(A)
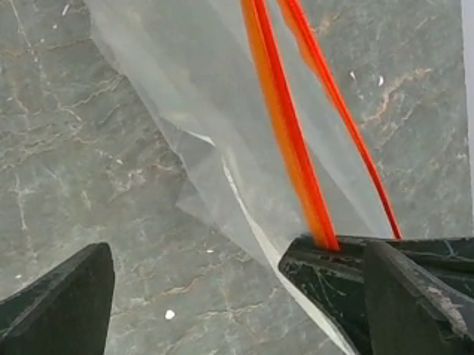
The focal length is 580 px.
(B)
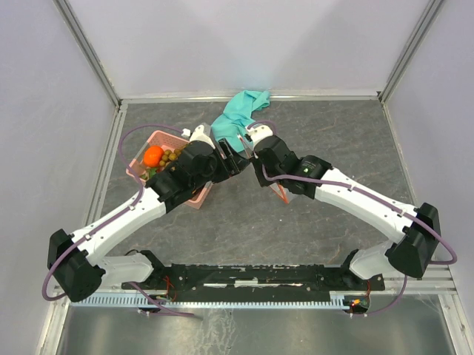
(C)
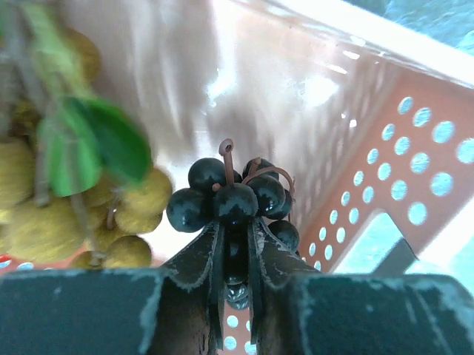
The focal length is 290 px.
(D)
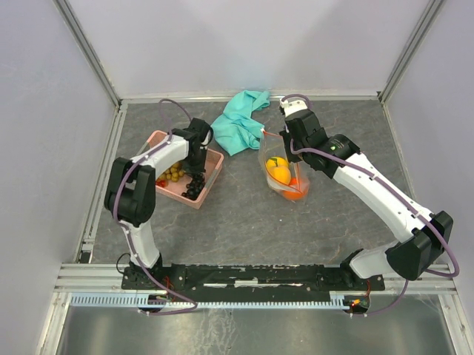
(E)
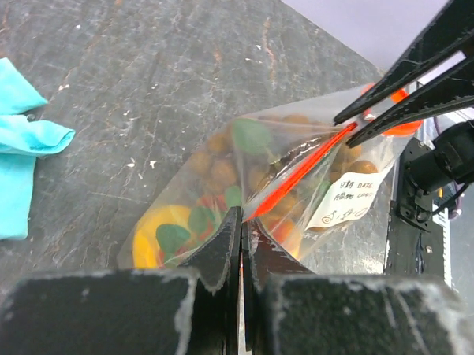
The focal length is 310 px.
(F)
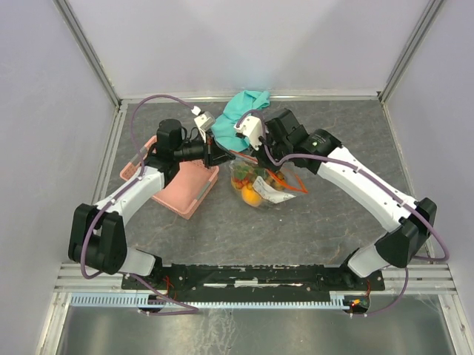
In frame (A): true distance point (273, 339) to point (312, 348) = 51 mm
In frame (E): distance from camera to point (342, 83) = 602 mm
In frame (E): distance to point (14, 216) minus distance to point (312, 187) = 76 mm
